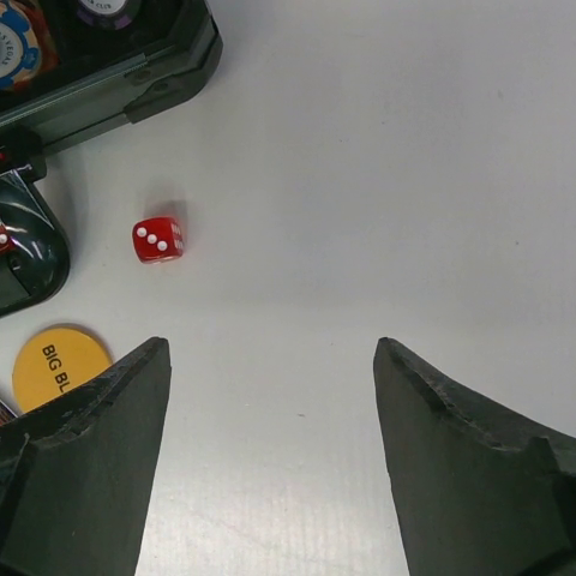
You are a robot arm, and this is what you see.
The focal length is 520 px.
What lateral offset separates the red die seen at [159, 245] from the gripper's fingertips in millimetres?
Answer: left: 49 millimetres
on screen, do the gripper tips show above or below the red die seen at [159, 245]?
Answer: below
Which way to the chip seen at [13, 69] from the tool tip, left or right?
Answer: left
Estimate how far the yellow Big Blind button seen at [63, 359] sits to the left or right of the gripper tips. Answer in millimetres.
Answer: left: 97 millimetres
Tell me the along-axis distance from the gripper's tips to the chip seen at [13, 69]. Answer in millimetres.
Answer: approx. 114 millimetres
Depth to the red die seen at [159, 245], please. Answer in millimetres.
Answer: approx. 219 millimetres
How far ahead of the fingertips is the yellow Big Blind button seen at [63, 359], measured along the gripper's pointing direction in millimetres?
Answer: approx. 42 millimetres
